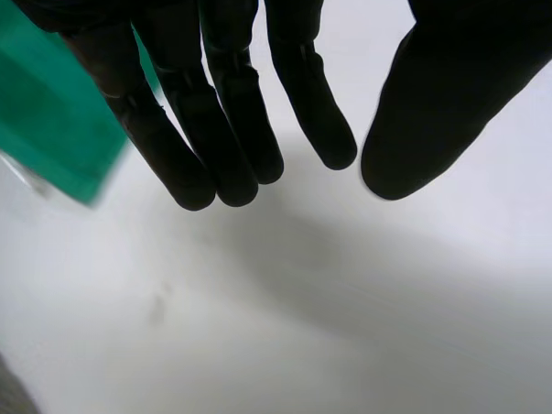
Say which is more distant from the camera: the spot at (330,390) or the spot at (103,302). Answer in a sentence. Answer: It would be the spot at (103,302).
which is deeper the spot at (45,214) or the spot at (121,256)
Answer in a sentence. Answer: The spot at (45,214) sits farther back.
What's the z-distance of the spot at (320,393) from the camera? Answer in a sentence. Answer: It's 0.177 m away.
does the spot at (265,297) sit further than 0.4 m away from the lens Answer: No
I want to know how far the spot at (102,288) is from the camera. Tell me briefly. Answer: 0.250 m from the camera.
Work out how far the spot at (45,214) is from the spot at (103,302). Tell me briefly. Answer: Somewhere around 0.106 m.
